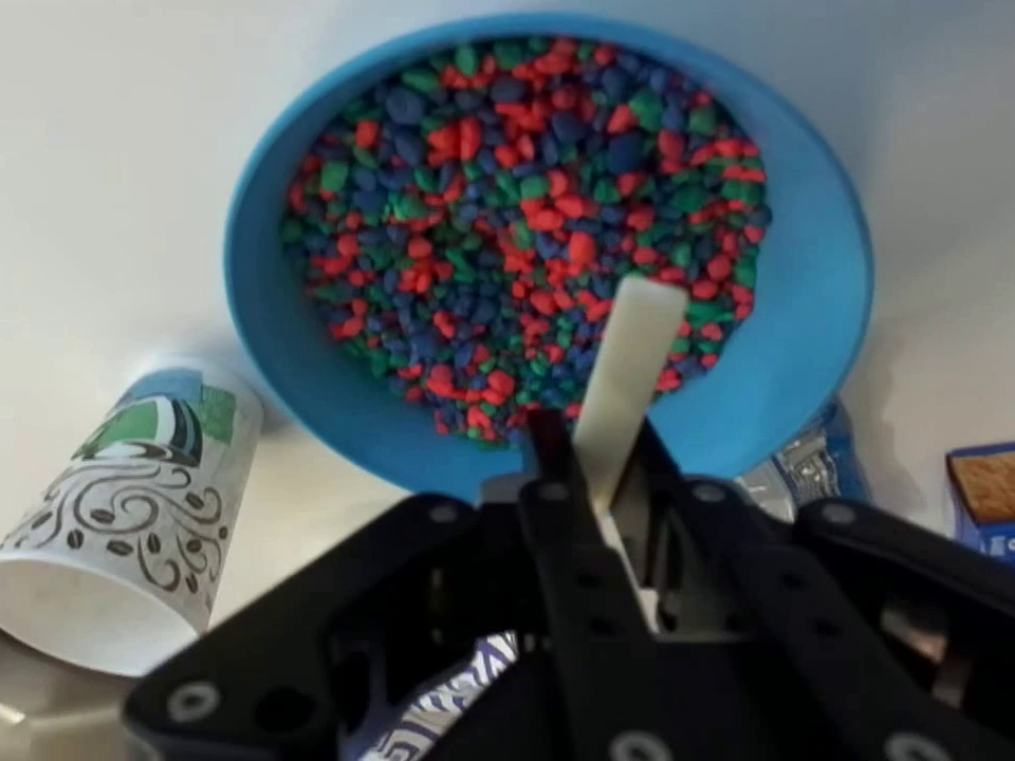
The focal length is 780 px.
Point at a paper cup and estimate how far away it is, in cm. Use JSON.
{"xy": [137, 553], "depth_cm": 27.0}
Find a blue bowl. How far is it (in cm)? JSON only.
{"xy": [735, 413], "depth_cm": 25.1}
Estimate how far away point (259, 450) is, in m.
0.389
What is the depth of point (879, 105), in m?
0.226
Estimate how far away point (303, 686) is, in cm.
8.7
